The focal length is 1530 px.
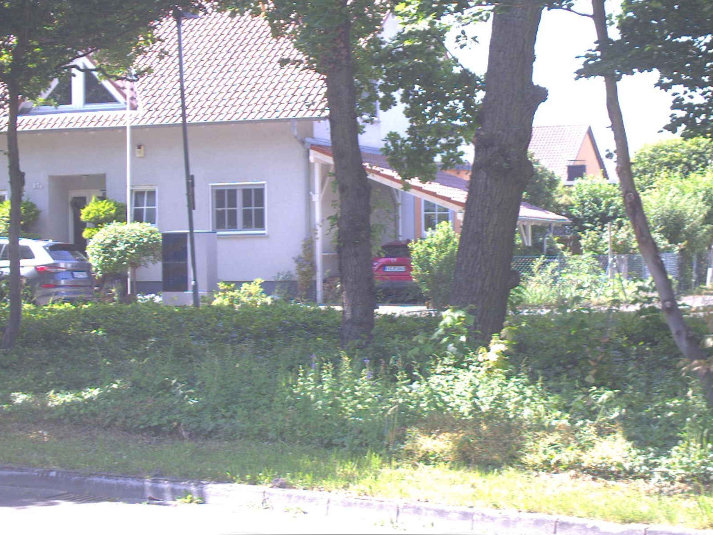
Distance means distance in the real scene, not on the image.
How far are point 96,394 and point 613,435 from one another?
5.64 m

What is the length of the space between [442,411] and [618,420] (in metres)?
1.32

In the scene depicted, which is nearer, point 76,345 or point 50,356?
point 50,356

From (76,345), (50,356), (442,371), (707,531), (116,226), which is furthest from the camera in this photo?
(116,226)

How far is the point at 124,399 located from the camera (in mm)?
13185

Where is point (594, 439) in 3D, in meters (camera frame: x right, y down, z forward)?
(1.49, 1.07, 9.57)

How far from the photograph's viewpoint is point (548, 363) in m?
14.4

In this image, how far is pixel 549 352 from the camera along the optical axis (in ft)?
49.5

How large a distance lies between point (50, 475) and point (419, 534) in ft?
10.5

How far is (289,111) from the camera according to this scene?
34632 mm

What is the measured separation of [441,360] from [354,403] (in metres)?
1.67

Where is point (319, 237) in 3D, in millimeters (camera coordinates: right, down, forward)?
(-844, -669, 34631)

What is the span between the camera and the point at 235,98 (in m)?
35.7

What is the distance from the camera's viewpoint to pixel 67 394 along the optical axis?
14219 millimetres

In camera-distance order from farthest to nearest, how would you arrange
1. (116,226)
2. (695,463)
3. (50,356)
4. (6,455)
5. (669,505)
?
1. (116,226)
2. (50,356)
3. (6,455)
4. (695,463)
5. (669,505)

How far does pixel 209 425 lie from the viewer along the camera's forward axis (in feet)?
39.5

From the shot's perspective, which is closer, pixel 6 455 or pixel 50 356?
pixel 6 455

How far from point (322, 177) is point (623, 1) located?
24.7m

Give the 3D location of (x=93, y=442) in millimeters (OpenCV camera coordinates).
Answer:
(-2040, 1349, 11842)

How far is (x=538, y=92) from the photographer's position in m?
15.4

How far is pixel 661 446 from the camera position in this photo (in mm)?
9346

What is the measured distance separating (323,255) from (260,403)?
22.3 m

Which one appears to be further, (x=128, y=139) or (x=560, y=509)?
(x=128, y=139)
